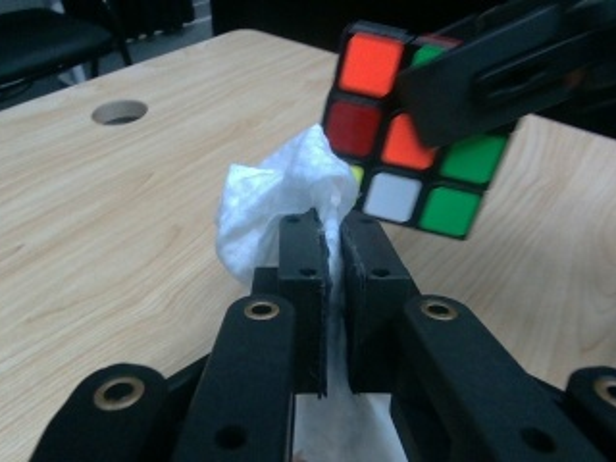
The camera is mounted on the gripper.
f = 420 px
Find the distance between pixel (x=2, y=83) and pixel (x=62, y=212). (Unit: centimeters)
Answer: 84.6 centimeters
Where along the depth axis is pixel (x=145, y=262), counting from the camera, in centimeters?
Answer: 24.0 centimeters
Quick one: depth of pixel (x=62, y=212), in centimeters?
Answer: 26.8 centimeters
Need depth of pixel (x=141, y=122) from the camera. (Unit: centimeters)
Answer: 35.7 centimeters
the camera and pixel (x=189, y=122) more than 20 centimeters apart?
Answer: Yes
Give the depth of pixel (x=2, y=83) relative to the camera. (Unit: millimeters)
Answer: 870 millimeters
